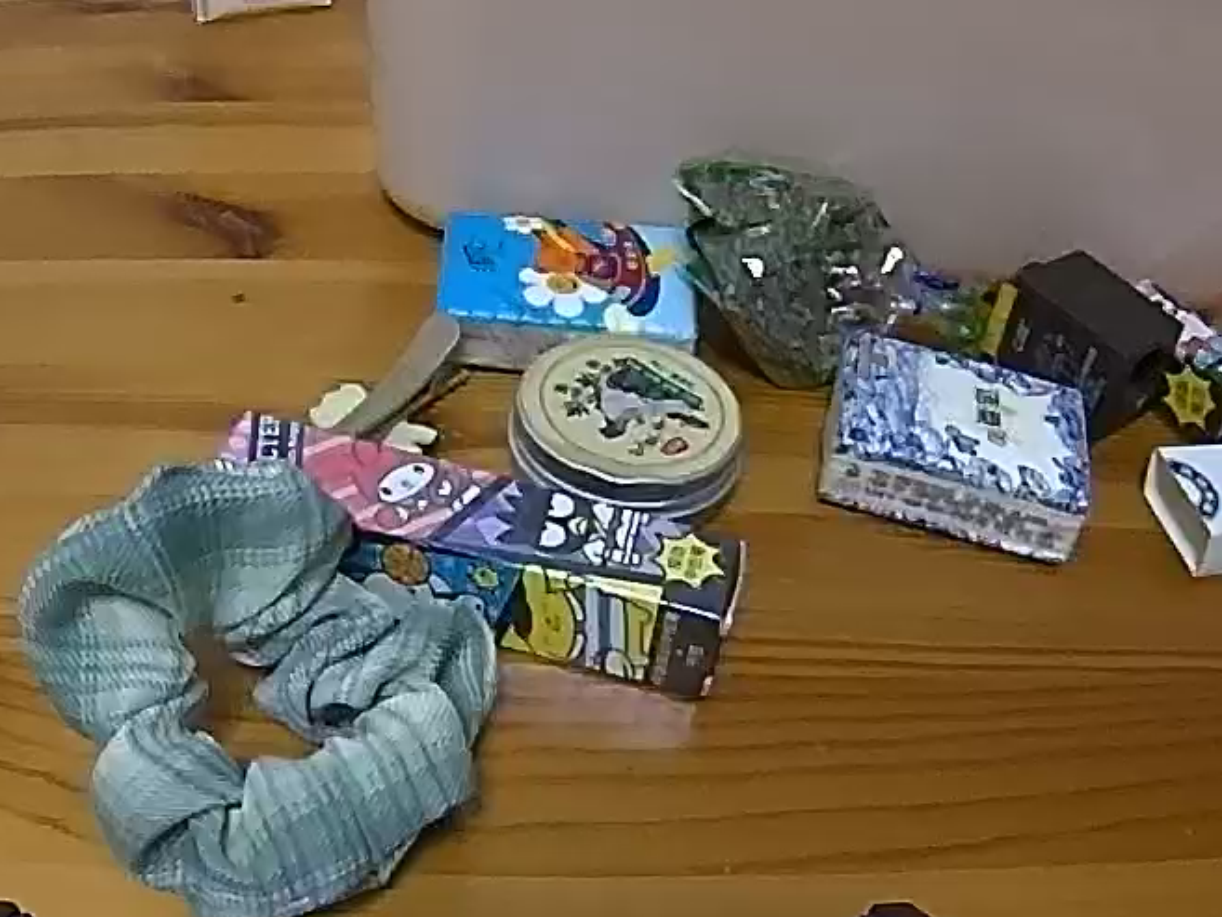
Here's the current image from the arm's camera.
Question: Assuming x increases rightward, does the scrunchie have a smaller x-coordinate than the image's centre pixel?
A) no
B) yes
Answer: B

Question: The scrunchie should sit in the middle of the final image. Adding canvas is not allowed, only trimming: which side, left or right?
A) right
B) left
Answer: A

